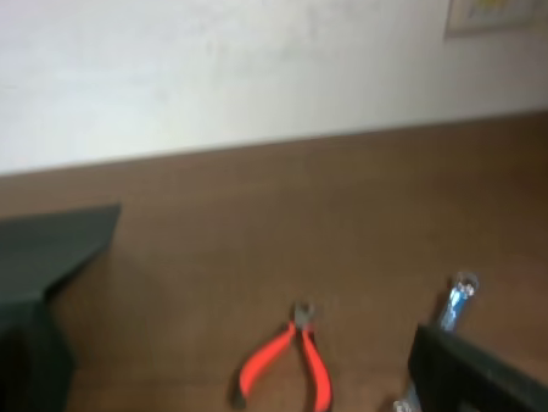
The red pliers are on the left or the right of the end effector?
Answer:
Confirmed: right.
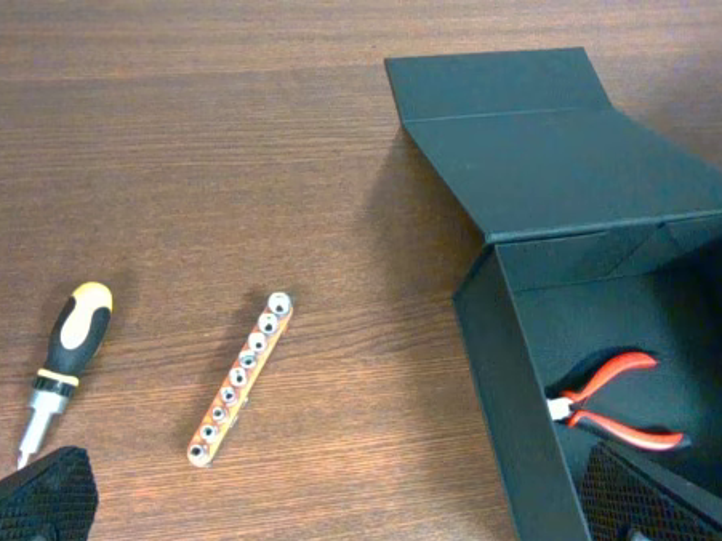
The red pliers are on the left or the right of the end effector?
Answer:
Confirmed: right.
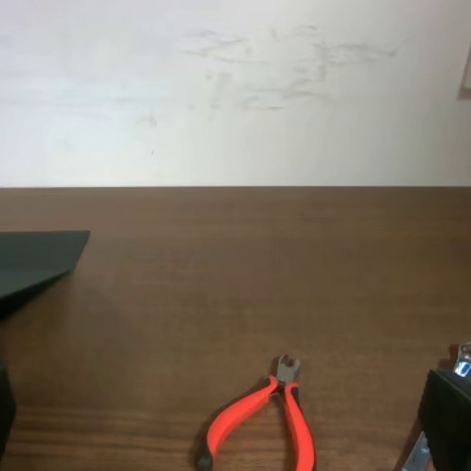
The pliers are on the left or the right of the end effector?
Answer:
Confirmed: right.
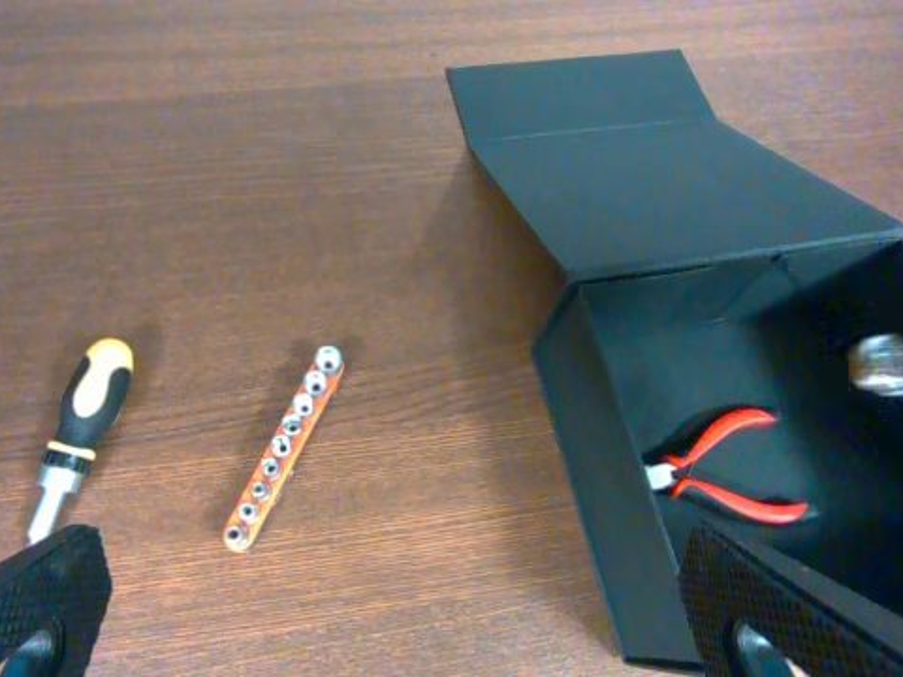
The orange socket rail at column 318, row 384 is on the left or the right of the end effector?
Answer:
Confirmed: left.
